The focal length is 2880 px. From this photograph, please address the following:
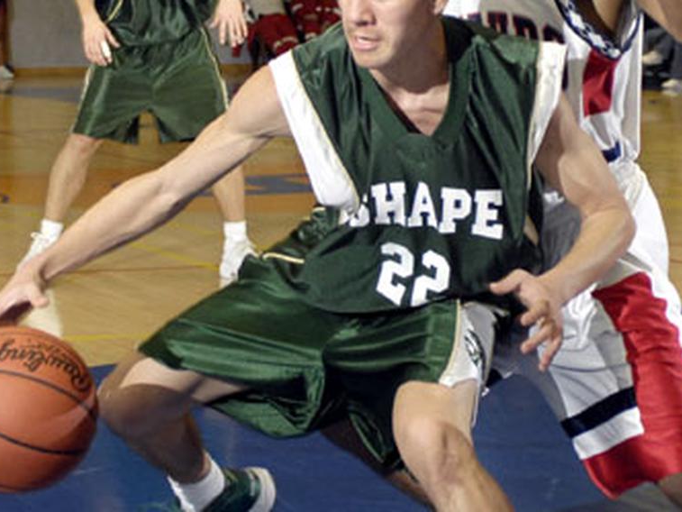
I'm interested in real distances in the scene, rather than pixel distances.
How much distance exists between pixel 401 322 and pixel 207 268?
6.33 m

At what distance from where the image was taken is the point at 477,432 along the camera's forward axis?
815 cm

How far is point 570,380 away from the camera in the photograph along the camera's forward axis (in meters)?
6.37

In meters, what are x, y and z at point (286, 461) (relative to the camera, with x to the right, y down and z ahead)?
(-0.14, 0.54, 7.58)

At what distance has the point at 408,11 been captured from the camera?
5699mm

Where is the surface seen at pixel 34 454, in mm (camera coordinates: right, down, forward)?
(-601, 390, 5654)

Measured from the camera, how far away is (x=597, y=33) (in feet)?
21.2

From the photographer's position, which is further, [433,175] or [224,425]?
[224,425]

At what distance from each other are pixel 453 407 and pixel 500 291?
36 cm

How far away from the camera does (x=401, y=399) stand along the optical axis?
221 inches

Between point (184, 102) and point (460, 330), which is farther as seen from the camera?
point (184, 102)

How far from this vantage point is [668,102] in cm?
2869

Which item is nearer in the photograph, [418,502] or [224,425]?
[418,502]

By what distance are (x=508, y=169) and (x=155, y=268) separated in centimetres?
646

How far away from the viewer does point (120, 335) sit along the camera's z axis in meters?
9.85

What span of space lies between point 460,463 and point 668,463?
0.95 metres

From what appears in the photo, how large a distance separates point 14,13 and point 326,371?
3035 cm

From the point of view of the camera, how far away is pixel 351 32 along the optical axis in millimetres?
5742

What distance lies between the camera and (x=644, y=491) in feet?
23.8

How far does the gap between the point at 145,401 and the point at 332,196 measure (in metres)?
0.63

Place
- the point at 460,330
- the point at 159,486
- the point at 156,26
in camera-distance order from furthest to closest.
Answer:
the point at 156,26 → the point at 159,486 → the point at 460,330

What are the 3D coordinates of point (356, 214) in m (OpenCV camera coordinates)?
(0.03, -0.09, 6.02)

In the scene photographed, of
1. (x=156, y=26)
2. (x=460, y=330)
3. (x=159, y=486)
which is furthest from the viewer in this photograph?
(x=156, y=26)
